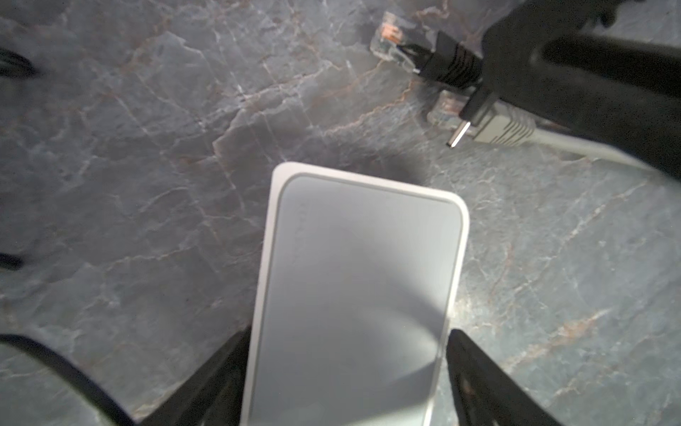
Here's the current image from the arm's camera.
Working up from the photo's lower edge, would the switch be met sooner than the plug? yes
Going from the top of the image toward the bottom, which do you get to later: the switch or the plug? the switch
